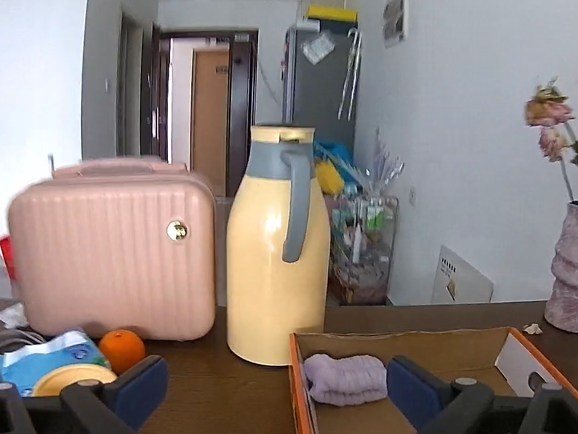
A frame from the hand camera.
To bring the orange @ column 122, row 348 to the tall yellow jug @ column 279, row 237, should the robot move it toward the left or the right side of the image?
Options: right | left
right

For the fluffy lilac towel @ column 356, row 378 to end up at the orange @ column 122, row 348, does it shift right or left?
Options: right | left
left

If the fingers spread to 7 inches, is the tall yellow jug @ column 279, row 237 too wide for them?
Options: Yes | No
No

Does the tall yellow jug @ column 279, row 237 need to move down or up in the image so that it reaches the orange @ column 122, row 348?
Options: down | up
down

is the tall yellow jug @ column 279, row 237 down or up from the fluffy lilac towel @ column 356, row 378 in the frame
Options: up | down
up

